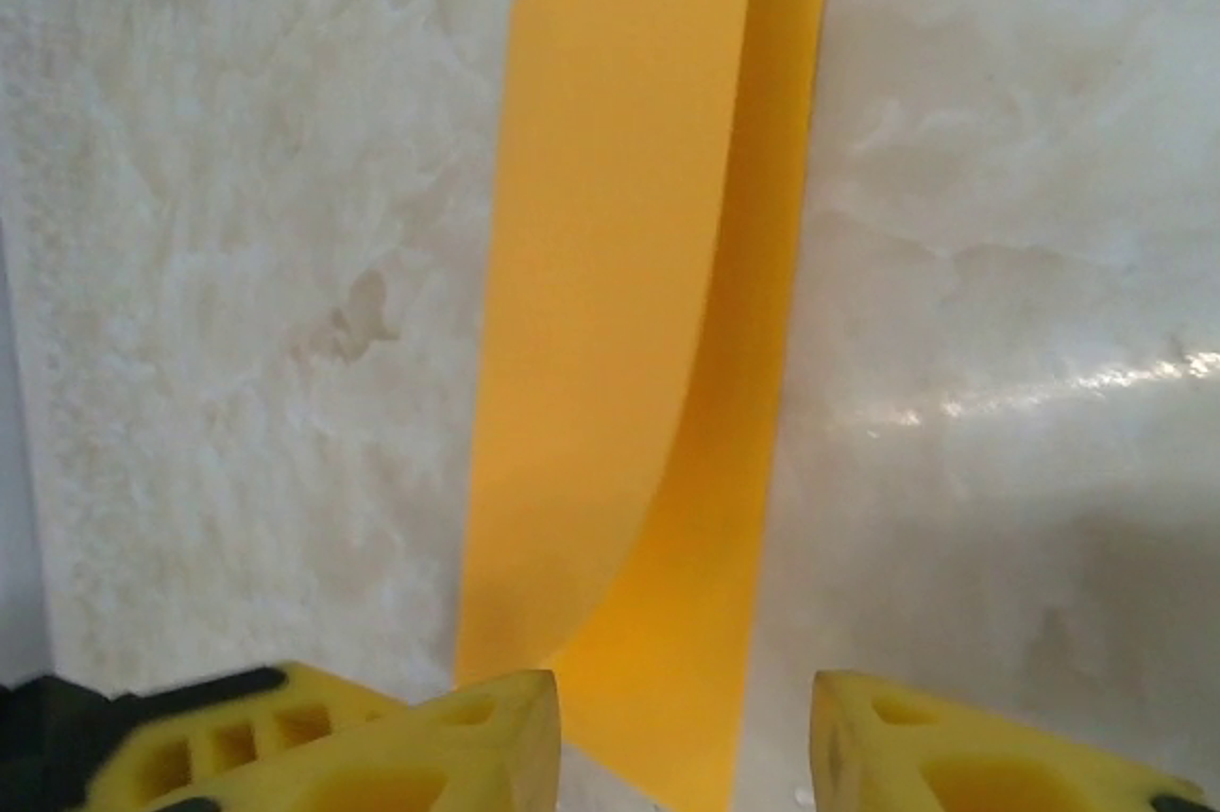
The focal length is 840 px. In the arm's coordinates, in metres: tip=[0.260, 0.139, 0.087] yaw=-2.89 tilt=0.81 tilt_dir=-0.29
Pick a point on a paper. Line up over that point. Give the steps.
Paper: at (659, 66)
Going straight down, the gripper lands at: (973, 568)
Offset right in the image ~ -0.066 m
Offset up in the image ~ 0.100 m
Image right, in the arm's axes = (cos(yaw), sin(yaw)) = (cos(-2.89), sin(-2.89)) = (-0.969, -0.249)
Image up, in the arm's axes = (-sin(yaw), cos(yaw)) = (0.249, -0.969)
Move = offset right * image right + offset up * image up = -0.066 * (-0.969, -0.249) + 0.100 * (0.249, -0.969) = (0.089, -0.080) m
Target = tip + move = (0.260, 0.139) + (0.089, -0.080) = (0.349, 0.059) m
Distance to move = sqrt(0.089**2 + (-0.080)**2) = 0.120 m
Lined up to begin with (within 0.02 m)? 0.120 >= 0.02, so no
